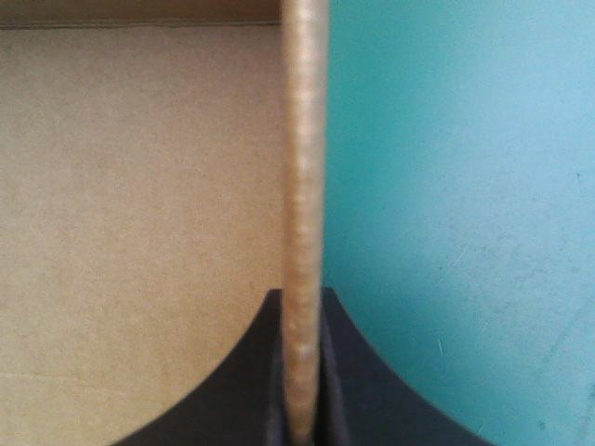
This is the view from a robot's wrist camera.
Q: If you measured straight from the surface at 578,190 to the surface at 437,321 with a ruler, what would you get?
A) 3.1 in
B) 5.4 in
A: B) 5.4 in
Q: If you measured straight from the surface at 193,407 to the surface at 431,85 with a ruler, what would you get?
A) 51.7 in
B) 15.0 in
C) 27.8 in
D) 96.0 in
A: B) 15.0 in
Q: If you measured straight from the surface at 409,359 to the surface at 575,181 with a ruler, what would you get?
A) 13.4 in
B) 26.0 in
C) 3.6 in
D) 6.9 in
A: D) 6.9 in
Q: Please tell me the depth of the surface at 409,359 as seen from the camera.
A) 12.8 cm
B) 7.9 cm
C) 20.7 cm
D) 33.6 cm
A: D) 33.6 cm
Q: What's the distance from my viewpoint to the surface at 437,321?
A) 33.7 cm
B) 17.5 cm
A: A) 33.7 cm
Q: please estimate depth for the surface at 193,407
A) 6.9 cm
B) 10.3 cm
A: A) 6.9 cm
